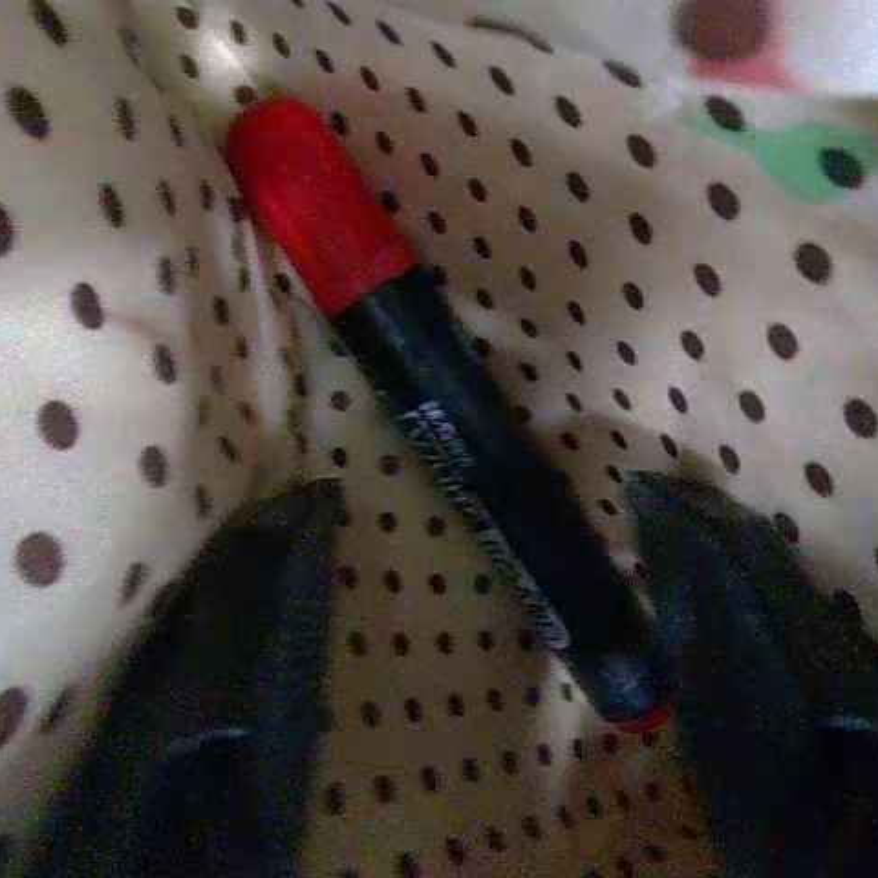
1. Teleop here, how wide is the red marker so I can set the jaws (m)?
0.016 metres
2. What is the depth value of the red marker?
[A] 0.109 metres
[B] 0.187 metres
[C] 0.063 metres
A
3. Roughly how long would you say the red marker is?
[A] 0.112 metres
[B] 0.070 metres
A
